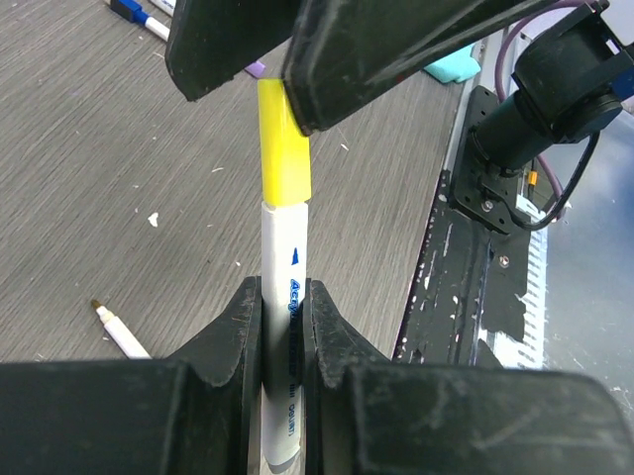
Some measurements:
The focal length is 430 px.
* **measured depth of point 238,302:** 115 mm.
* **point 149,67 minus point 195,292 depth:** 65 mm.
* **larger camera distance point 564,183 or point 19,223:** Point 564,183.
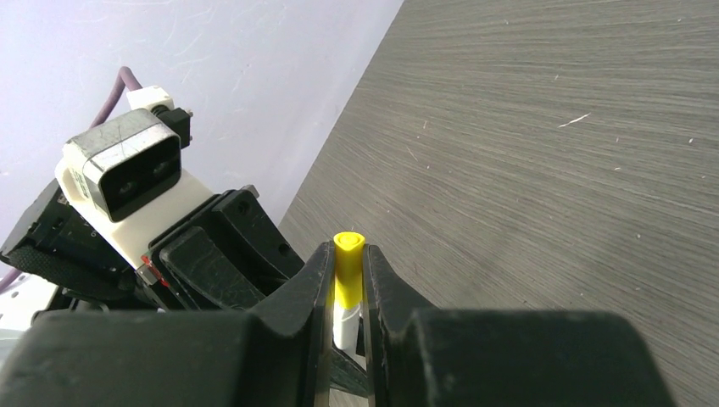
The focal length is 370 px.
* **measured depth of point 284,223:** 682 mm.
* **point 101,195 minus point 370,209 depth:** -329 mm.
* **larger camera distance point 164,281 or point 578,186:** Point 578,186.
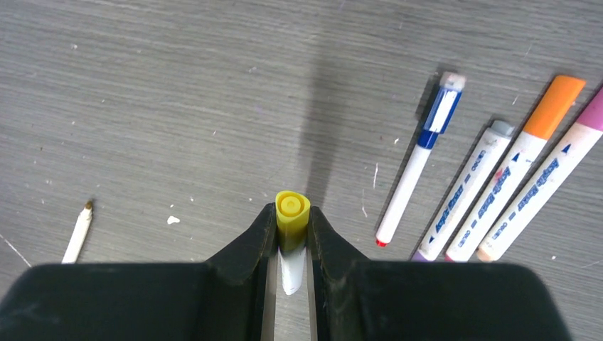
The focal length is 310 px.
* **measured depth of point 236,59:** 177 mm.
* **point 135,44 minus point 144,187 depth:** -41 mm.
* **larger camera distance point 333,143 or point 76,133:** Point 76,133.
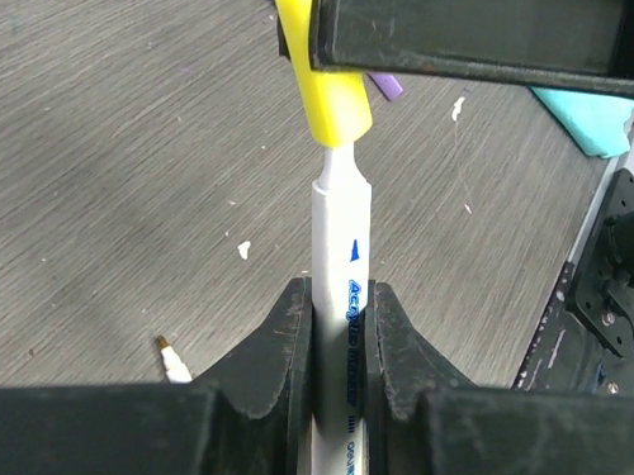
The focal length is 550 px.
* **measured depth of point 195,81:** 321 mm.
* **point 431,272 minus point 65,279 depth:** 111 mm.
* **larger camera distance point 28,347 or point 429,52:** Point 28,347.
